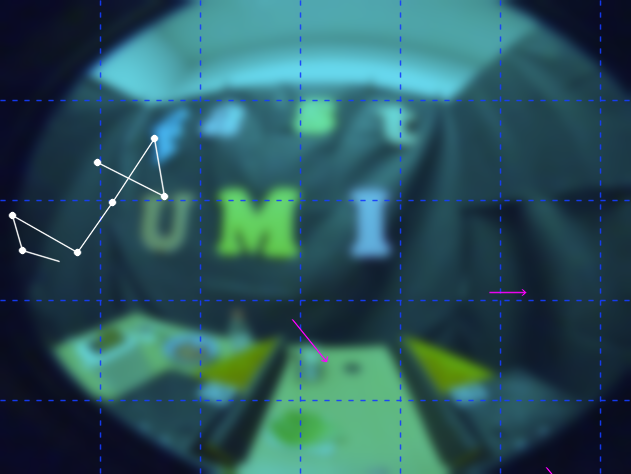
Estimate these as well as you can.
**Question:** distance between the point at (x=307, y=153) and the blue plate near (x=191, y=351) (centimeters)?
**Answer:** 99.6 cm

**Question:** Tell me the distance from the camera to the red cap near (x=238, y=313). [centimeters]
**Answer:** 55.8 cm

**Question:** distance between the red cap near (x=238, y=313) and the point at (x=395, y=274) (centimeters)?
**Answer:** 63.9 cm

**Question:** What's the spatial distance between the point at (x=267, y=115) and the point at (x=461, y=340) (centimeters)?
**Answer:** 148.4 cm

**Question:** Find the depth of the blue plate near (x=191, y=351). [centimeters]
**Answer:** 57.6 cm

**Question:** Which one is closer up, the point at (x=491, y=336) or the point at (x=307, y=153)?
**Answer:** the point at (x=491, y=336)

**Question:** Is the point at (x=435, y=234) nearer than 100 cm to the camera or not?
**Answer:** yes

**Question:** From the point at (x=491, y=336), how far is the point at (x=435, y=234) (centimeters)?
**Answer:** 54.2 cm

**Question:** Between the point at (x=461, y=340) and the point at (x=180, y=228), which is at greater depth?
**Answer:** the point at (x=180, y=228)

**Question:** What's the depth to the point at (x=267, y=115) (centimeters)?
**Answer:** 91.0 cm

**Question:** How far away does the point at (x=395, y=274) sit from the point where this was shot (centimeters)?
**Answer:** 87.5 cm

